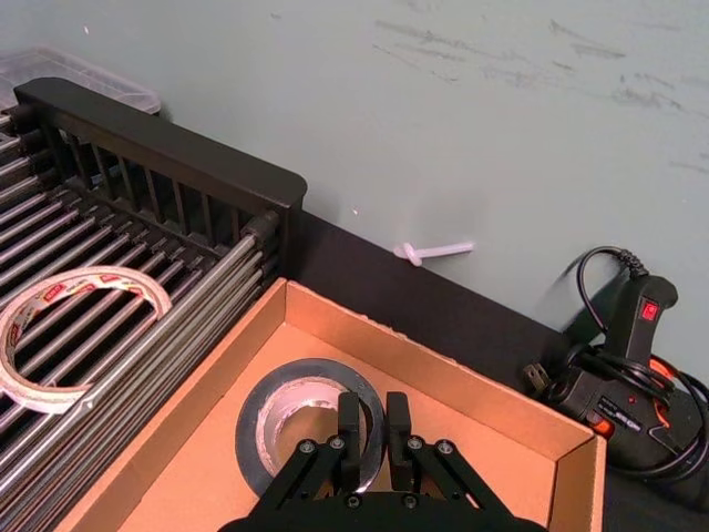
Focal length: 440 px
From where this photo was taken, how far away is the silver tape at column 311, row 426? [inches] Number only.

9.8

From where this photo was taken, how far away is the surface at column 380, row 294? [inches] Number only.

12.9

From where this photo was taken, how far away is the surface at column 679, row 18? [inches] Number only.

7.8

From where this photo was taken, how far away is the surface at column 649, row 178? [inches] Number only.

9.6

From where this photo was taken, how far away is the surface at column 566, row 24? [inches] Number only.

8.7

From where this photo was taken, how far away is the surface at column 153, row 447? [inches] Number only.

7.9

